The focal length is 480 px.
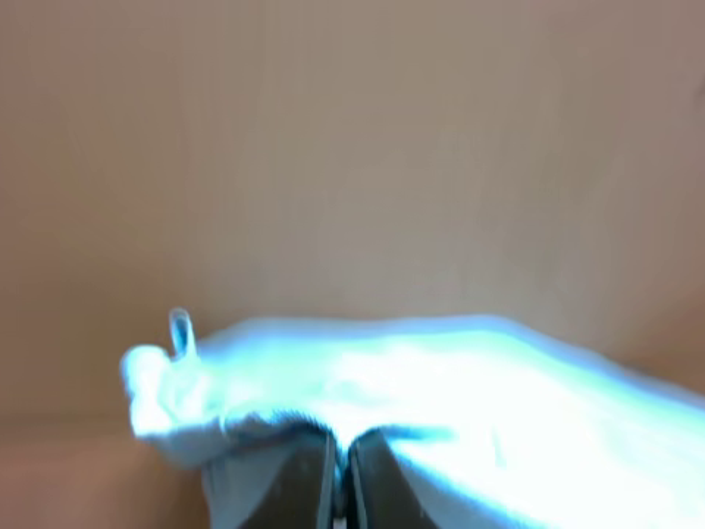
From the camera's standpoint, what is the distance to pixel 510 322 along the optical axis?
2.067 feet

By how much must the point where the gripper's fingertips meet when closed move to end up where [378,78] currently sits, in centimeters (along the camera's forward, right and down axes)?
(29.7, 2.4, -18.7)

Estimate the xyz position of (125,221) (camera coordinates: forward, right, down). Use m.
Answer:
(0.439, -0.211, -0.040)

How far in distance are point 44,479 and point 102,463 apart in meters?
0.069

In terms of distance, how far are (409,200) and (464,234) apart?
0.084 metres

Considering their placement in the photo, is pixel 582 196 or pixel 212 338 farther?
pixel 212 338

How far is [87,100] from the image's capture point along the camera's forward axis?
365 mm

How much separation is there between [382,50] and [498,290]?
32.8cm

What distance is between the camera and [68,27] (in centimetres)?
33.2

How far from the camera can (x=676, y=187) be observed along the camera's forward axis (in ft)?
1.734

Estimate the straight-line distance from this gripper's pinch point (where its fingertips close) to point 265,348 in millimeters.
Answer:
499

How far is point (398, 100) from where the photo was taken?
407 millimetres

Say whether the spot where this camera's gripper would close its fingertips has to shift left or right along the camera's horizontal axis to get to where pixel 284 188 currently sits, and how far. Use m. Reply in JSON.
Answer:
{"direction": "left", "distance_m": 0.061}

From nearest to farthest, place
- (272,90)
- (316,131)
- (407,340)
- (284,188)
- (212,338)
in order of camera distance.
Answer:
(272,90), (316,131), (284,188), (212,338), (407,340)

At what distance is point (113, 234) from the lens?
446mm

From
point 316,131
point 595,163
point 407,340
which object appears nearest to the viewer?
point 316,131

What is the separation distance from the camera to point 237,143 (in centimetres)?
40.6

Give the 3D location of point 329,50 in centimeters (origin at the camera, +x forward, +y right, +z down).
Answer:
(37.2, -1.8, -16.7)

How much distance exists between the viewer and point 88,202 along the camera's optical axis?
0.420m

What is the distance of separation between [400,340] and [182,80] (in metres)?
0.395

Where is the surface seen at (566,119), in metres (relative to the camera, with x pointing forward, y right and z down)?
(0.449, 0.200, -0.136)

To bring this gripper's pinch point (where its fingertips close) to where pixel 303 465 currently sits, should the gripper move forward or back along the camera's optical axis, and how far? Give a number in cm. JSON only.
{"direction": "back", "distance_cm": 2.6}

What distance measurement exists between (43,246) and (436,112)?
38.5 cm

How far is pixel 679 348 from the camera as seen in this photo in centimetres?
73.7

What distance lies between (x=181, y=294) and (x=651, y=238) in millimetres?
548

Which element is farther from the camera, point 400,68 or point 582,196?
point 582,196

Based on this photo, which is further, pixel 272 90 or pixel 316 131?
pixel 316 131
